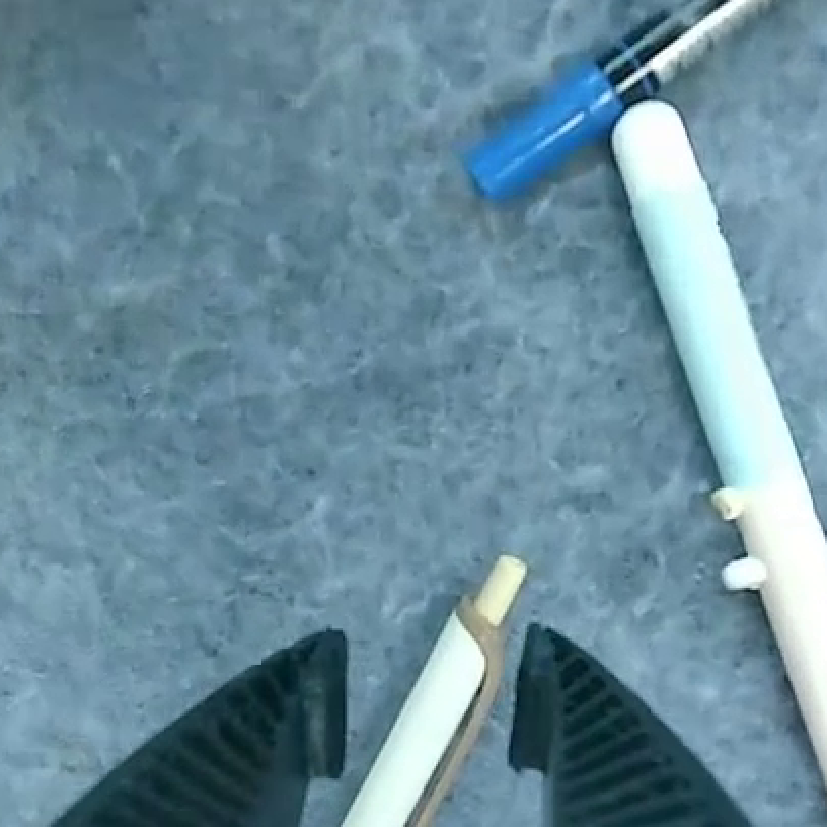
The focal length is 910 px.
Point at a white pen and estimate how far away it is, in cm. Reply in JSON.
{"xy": [757, 487], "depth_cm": 14.7}
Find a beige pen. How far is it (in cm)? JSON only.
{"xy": [422, 763], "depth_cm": 16.7}
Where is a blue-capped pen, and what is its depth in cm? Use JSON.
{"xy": [548, 132], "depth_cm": 14.7}
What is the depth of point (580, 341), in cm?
15.7
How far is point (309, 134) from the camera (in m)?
0.16
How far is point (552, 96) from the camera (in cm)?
14.7
